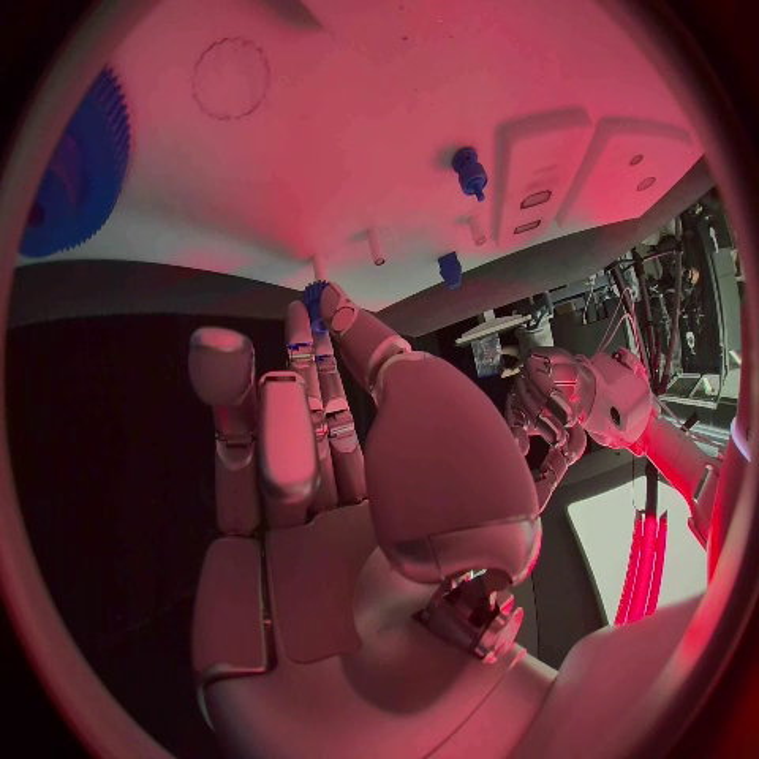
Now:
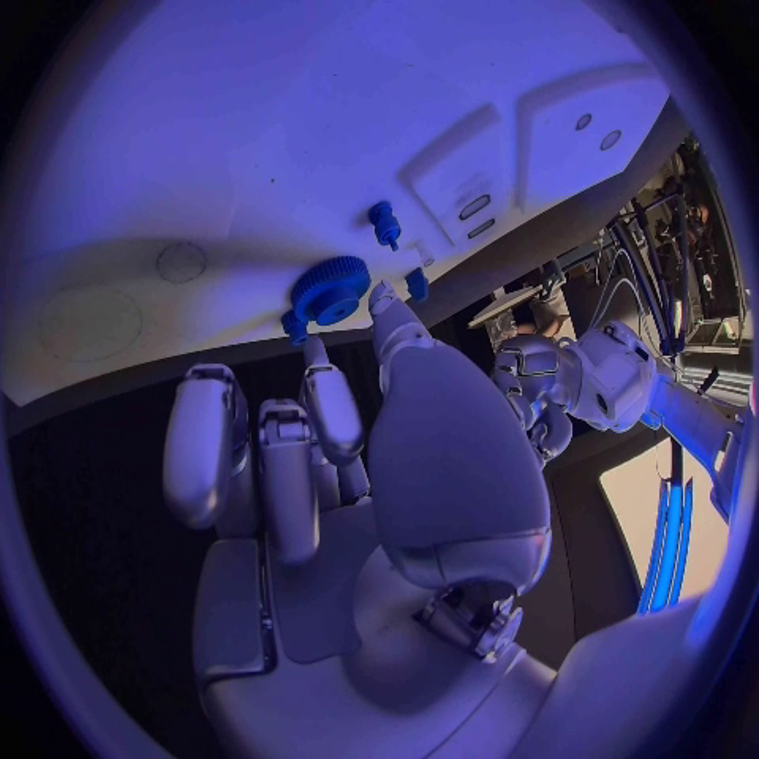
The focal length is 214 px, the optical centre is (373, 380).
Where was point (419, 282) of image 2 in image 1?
[454, 267]
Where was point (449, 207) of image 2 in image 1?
[520, 188]
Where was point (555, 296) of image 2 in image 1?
[542, 328]
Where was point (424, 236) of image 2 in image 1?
[479, 214]
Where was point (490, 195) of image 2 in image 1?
[552, 193]
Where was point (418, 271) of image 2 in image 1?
[453, 255]
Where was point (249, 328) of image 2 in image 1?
[263, 259]
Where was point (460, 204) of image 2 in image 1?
[529, 190]
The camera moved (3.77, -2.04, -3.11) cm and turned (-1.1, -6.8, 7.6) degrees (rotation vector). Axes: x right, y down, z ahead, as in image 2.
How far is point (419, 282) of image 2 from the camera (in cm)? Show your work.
In image 1: (454, 267)
Lens distortion: too large to triangulate
Depth ~ 19.8 cm
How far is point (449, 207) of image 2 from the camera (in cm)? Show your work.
In image 1: (520, 188)
Lens distortion: too large to triangulate
Depth ~ 10.8 cm
